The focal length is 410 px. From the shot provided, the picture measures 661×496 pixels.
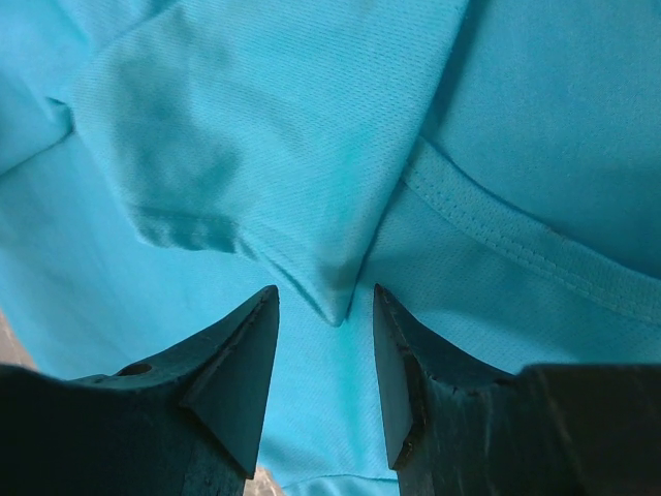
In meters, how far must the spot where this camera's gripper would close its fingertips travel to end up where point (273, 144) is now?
0.062

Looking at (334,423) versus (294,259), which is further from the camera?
(334,423)

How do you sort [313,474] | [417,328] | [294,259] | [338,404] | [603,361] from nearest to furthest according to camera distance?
[417,328] < [603,361] < [294,259] < [338,404] < [313,474]

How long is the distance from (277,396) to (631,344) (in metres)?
0.177

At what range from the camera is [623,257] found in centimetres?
11.1

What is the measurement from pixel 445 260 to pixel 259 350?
6.8 centimetres

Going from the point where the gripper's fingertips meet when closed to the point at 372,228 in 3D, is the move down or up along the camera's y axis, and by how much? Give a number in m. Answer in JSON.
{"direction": "up", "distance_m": 0.024}

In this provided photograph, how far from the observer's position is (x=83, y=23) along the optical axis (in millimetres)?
154

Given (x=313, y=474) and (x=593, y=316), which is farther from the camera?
(x=313, y=474)

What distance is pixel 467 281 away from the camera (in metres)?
0.138

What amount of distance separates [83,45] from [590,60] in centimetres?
19.1

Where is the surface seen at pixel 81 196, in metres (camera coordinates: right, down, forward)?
(-0.158, -0.030, 0.248)

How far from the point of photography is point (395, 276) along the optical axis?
0.152 metres

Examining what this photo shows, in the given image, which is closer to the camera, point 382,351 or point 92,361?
point 382,351

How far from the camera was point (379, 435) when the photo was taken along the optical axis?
195 mm

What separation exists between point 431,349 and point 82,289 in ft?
0.999

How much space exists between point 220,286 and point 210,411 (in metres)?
0.145

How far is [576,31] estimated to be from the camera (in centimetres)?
9.7

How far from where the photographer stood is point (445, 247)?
0.137m

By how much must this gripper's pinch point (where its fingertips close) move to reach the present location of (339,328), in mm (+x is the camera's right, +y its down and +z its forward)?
(6, 18, 30)

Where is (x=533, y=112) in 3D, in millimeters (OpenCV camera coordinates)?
(52, -36, 108)

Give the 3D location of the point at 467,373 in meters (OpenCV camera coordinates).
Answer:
(0.023, 0.023, 0.073)

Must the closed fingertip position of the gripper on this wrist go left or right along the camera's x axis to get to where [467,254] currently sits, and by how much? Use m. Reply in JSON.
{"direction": "right", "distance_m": 0.048}

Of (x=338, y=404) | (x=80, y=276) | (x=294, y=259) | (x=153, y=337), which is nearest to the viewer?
(x=294, y=259)

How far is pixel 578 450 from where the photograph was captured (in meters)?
0.030

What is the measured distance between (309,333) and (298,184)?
0.243 feet

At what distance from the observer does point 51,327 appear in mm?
380
